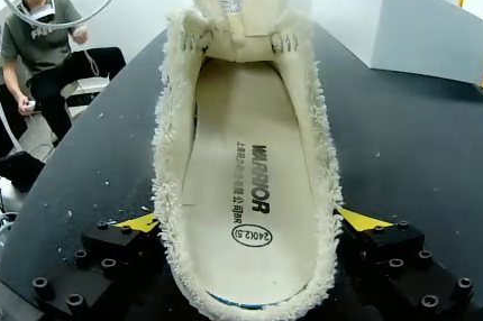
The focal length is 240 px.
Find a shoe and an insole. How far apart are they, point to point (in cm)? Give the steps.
Shoe: at (247, 191), depth ≈ 11.2 cm
Insole: at (249, 228), depth ≈ 9.6 cm
Gap in the image plane ≈ 1.3 cm
Depth gap = 11.2 - 9.6 = 1.6 cm
Distance = √(gap in the image plane² + depth gap²) = √(1.3² + 1.6²) = 2.1 cm
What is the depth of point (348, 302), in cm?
8.9
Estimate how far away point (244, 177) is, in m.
0.118
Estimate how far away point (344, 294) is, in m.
0.093
